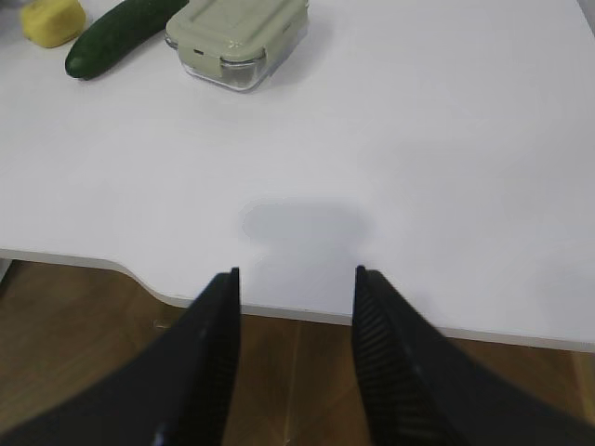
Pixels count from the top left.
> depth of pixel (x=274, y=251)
355mm.
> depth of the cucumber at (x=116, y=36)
469mm.
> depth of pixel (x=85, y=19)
523mm.
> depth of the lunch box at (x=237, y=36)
424mm.
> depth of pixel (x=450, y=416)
61mm.
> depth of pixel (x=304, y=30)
509mm.
